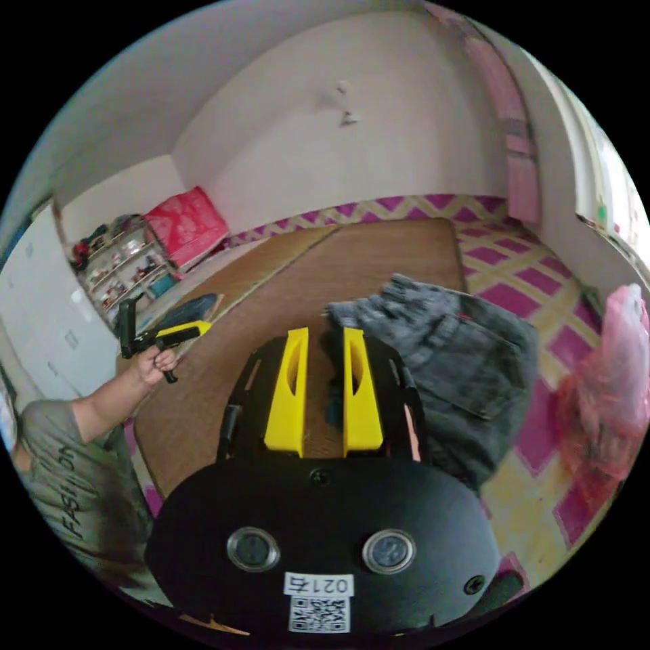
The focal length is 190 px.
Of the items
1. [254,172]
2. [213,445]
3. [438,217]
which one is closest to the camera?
[213,445]

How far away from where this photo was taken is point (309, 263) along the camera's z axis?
110.1 cm

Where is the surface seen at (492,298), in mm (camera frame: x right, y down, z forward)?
(548, -112, 501)

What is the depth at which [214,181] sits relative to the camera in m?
1.959

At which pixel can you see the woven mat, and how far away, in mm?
(379, 257), 920 mm

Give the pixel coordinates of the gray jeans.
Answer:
(440, 359)

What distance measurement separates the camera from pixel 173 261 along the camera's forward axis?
2141 mm

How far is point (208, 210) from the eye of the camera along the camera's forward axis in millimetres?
2276

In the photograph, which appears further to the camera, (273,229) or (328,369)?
(273,229)

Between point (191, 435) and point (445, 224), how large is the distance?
176.9 centimetres

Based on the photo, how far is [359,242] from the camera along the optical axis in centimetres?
116.3

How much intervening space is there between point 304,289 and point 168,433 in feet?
2.593

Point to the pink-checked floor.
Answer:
[514, 284]

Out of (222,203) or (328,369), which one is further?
(222,203)

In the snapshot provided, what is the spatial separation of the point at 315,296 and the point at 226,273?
1.189m

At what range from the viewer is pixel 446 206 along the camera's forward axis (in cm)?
117.2

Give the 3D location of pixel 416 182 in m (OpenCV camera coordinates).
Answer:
(0.699, -1.186, 1.168)

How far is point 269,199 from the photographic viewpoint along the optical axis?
189.7cm

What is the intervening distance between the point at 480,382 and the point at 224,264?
7.624ft

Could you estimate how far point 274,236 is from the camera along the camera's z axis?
2167mm

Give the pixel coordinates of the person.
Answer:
(74, 460)
